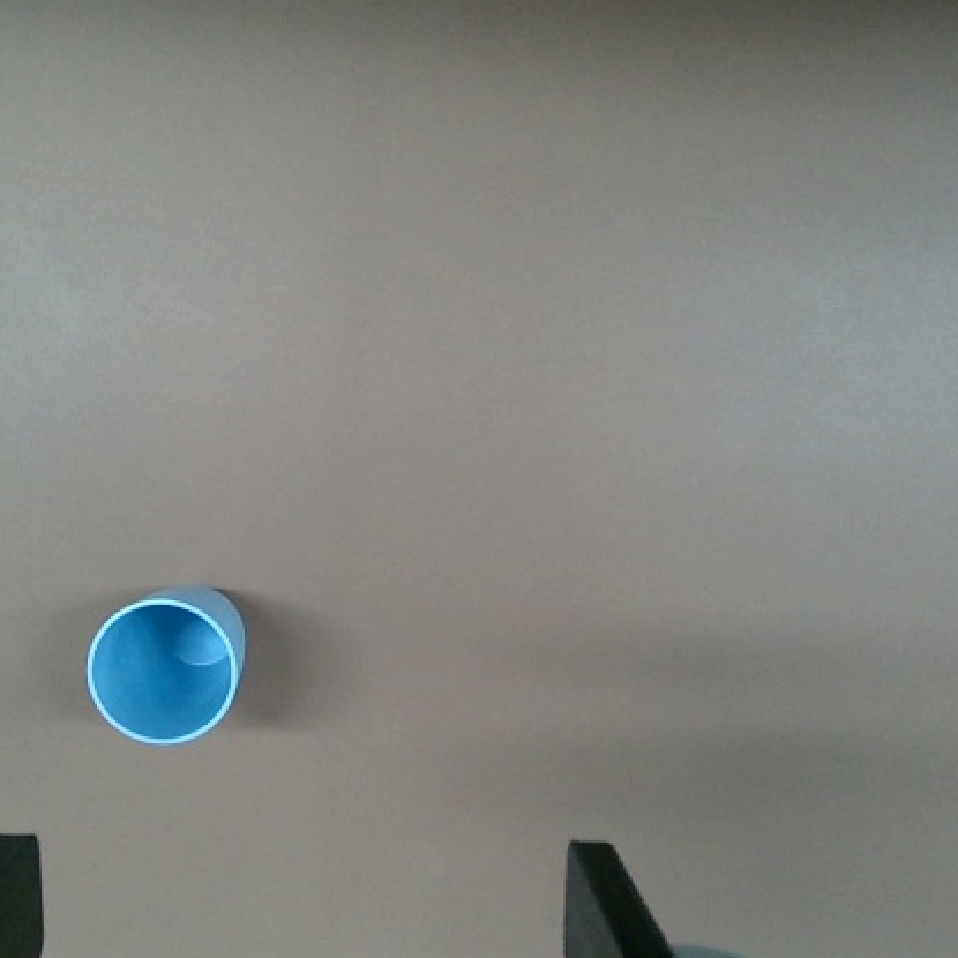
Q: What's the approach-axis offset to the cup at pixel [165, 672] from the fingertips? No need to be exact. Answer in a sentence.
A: Along the gripper's pointing direction, the cup at pixel [165, 672] lies ahead of the fingertips by 37 cm.
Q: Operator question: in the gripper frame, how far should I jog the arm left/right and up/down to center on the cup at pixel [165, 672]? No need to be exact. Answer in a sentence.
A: In the end effector's frame, pointing the fingers straight at the cup at pixel [165, 672] calls for a shift of 11 cm to the left and 7 cm down.
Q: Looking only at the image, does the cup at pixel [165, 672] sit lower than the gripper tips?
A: No.
